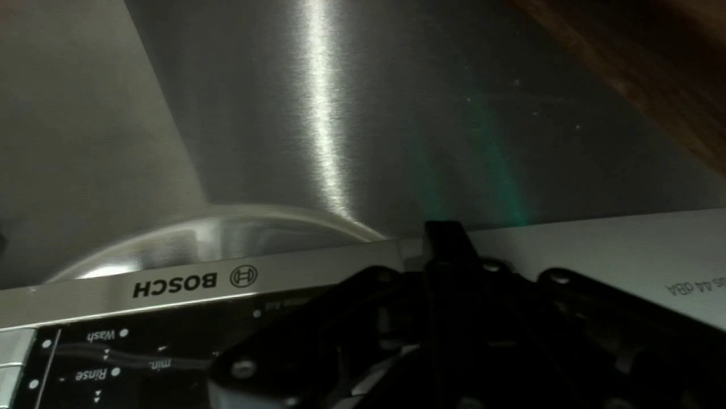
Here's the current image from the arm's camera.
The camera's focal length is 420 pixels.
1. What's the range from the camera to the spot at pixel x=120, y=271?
About 20.0 cm
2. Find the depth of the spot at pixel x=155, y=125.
About 29.4 cm
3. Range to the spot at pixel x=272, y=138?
About 28.0 cm
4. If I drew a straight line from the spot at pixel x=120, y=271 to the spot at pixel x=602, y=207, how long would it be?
About 25.1 cm
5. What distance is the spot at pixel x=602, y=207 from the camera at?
About 22.8 cm
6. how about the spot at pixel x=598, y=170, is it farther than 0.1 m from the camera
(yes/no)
Yes
